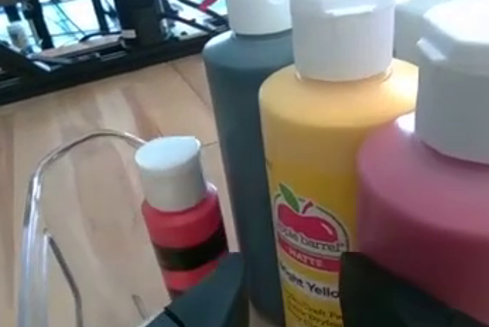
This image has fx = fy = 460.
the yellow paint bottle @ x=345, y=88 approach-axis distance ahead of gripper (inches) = 0.8
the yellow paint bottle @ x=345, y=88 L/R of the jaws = right
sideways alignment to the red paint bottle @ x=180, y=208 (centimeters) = left by 4.3
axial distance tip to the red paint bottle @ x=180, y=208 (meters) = 0.074
